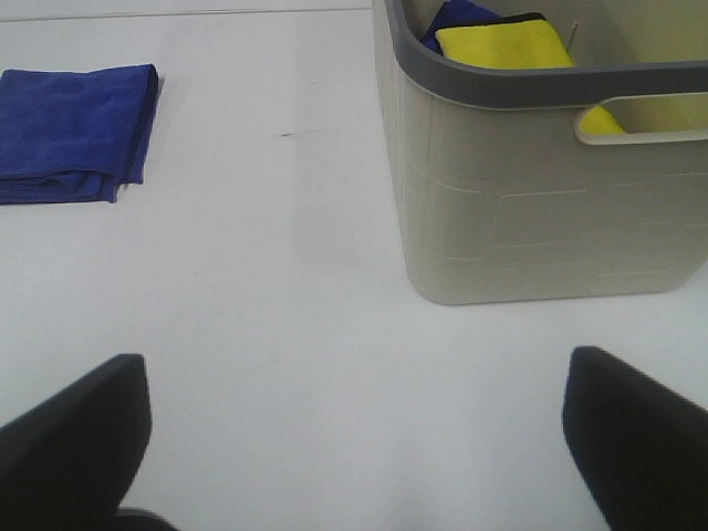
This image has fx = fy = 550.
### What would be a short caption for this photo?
Folded cloth and bin on table

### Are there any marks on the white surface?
Yes, there is a thin dark scratch-like mark on it toward the top.

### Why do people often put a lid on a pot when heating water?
A lid keeps heat and steam in, so the water boils faster.

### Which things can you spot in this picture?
There is a folded blue cloth, a beige bin with blue and yellow items inside, a white tabletop, and dark gripper fingers at the edges.

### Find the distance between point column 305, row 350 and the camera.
Around 397 mm.

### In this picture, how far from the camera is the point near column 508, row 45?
Around 495 mm.

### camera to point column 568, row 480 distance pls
Around 341 mm.

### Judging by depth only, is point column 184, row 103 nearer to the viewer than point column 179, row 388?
No.

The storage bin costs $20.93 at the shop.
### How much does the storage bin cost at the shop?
The storage bin costs $20.93.

